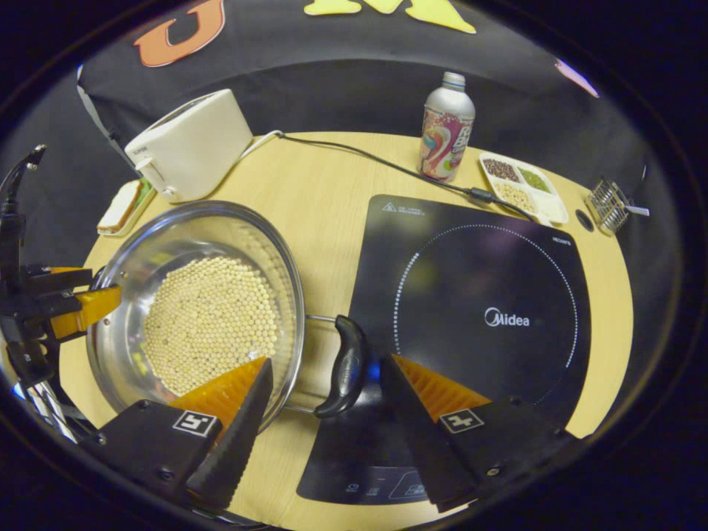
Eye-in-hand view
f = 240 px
Input: Give me the range from the camera to the surface at (154, 316). Measure in mm.
Output: around 198 mm
Input: What depth would a depth sensor at the camera report for the surface at (509, 358) in mm?
Output: around 155 mm
Input: What is the direct line distance between the surface at (154, 316) and the surface at (422, 192) in mm?
Output: around 400 mm
Input: camera to the surface at (327, 411) distance pls
Measure in mm.
Output: around 123 mm
Input: Any idea how far the surface at (183, 332) is from the surface at (335, 344) in mm?
Output: around 163 mm
Input: What is the distance between the camera and the surface at (183, 332) in mm?
Output: around 194 mm
Input: How far is the surface at (509, 358) to the surface at (327, 411) in mm?
Output: around 153 mm
Input: Estimate how far from the lens the surface at (464, 120) is. Measure in mm.
Output: around 221 mm
